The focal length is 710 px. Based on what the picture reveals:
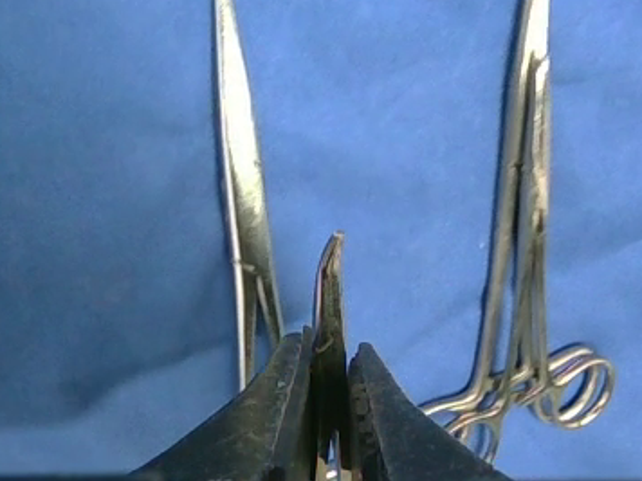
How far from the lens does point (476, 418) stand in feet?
0.65

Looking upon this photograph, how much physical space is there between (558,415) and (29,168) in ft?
0.55

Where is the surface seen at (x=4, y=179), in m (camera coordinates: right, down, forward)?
(-0.053, -0.010, 0.120)

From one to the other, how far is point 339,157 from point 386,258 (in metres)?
0.03

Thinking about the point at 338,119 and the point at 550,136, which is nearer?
the point at 338,119

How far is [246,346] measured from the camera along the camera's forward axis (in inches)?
6.04

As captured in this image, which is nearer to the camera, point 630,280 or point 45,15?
point 45,15

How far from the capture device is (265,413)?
0.10 m

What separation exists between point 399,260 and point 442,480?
0.13 m

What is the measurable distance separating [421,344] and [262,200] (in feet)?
0.21

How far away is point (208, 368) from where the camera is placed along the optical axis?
157 millimetres

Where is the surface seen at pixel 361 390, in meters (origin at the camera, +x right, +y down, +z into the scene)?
(0.006, 0.023, 0.109)

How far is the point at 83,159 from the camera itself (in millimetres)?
123

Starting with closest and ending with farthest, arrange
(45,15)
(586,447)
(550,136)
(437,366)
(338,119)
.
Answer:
(45,15) < (338,119) < (550,136) < (437,366) < (586,447)

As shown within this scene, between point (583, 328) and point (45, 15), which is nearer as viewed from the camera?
point (45, 15)

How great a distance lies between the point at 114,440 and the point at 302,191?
0.07m

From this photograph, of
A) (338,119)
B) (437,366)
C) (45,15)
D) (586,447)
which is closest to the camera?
(45,15)

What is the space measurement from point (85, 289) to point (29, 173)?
2.6 cm

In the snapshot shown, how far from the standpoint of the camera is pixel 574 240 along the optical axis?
181mm

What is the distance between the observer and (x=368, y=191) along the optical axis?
15.1 cm

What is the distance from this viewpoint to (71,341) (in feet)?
0.46

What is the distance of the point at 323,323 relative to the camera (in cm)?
13.5

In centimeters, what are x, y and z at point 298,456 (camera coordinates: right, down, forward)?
(-0.3, 2.6, 8.3)
